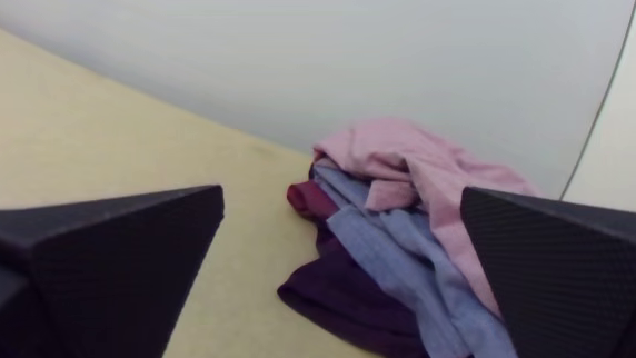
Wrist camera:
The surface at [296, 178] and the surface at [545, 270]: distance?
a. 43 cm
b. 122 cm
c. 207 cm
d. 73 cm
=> a
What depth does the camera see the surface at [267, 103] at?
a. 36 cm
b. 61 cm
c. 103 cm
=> b
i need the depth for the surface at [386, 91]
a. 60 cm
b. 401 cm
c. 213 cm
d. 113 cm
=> a
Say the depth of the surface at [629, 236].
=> 4 cm.
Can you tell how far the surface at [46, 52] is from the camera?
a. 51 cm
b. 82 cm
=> a
